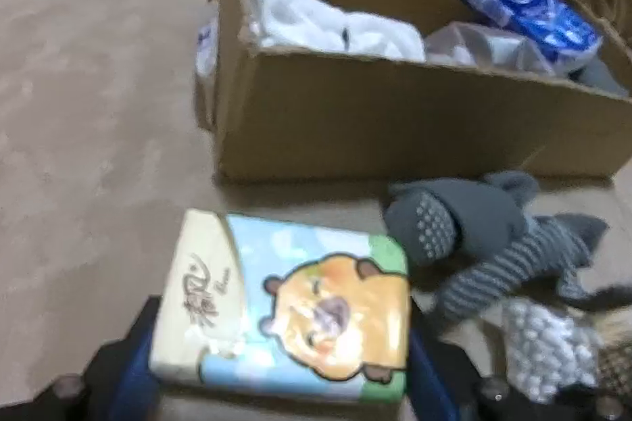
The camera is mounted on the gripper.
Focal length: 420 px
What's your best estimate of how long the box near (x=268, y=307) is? My estimate is 61 mm.
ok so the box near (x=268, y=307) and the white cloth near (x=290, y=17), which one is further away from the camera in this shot The farther one is the white cloth.
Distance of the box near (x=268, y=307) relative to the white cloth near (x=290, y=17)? ~123 mm
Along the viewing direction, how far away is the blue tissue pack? About 184 mm.
